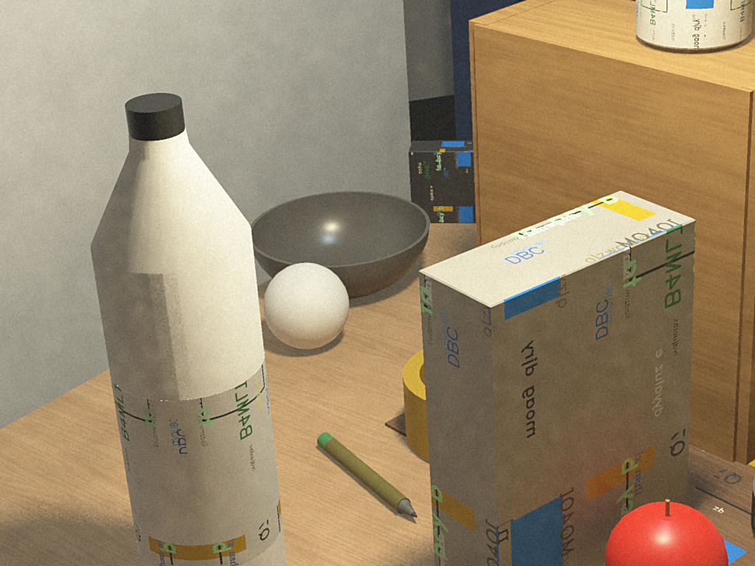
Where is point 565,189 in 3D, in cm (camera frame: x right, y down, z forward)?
(12.8, -6.4, 106.5)

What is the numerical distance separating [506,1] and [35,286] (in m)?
1.522

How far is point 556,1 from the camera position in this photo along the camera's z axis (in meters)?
1.113

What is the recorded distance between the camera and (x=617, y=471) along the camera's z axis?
3.040 ft

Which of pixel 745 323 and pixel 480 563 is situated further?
pixel 745 323

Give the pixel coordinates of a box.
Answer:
(558,383)

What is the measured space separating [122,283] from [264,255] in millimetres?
435

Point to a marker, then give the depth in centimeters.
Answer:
(366,474), 103.9 centimeters

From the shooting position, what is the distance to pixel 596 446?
2.976ft

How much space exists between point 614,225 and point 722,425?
0.688 ft

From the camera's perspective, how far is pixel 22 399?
4.348 feet

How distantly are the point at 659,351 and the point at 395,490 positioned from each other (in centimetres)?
20.8

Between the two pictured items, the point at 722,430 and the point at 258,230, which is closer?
the point at 722,430

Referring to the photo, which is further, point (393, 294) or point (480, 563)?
point (393, 294)

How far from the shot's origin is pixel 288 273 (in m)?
1.195

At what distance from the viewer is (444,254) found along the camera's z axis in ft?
4.458

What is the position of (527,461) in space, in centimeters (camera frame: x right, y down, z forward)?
(8.4, 10.0, 87.3)

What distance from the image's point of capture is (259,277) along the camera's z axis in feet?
5.005

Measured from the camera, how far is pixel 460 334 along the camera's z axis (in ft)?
2.771
